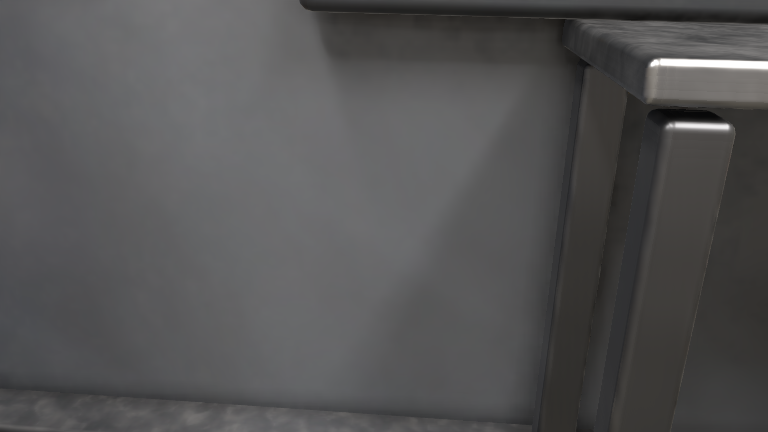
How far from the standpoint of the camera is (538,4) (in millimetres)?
821

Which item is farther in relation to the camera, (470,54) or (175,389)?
(175,389)

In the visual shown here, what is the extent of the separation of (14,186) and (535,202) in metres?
0.812

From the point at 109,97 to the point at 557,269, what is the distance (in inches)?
27.65

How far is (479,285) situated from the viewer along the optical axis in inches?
41.10

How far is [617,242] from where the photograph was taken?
39.34 inches

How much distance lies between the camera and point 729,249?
0.989 meters

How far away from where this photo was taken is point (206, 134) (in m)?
0.991

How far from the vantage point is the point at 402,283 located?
3.457 feet

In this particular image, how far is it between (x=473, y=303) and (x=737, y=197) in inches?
16.38

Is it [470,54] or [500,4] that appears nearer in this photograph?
[500,4]

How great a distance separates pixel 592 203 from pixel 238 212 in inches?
20.73

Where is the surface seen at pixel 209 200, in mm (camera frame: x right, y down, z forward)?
(-271, -24, 1029)

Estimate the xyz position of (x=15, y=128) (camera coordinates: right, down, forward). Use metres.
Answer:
(-0.563, -0.134, 1.012)

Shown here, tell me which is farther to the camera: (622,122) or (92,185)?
(92,185)

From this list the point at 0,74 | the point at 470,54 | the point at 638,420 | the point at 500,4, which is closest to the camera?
the point at 638,420

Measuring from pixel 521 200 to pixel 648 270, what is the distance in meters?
0.412

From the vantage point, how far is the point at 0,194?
1.055 metres

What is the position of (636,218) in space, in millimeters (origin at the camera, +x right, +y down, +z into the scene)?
(227, 2, 597)

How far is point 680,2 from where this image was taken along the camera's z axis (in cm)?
80.7

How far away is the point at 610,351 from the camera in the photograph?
659mm

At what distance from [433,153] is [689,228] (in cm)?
46.0

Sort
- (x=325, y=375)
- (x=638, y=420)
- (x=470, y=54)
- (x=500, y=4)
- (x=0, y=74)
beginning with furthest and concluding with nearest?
1. (x=325, y=375)
2. (x=0, y=74)
3. (x=470, y=54)
4. (x=500, y=4)
5. (x=638, y=420)
